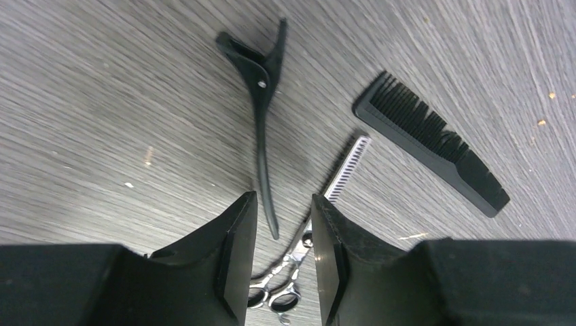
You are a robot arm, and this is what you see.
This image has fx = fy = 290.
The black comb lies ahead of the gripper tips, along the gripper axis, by 3 centimetres.
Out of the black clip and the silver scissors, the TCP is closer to the black clip.
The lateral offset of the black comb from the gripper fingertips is 5 centimetres to the right.
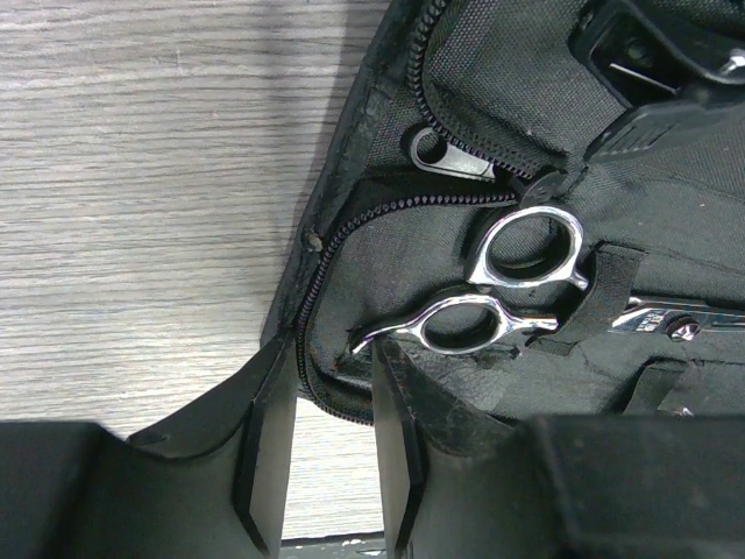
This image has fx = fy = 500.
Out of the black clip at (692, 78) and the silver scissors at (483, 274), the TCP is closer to the silver scissors.
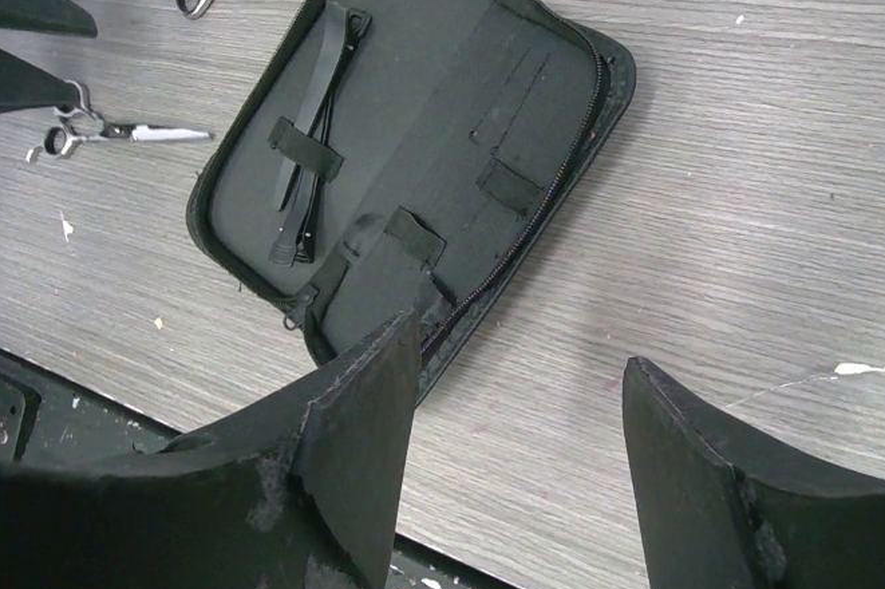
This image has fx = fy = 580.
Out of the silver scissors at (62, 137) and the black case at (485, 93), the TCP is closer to the black case.
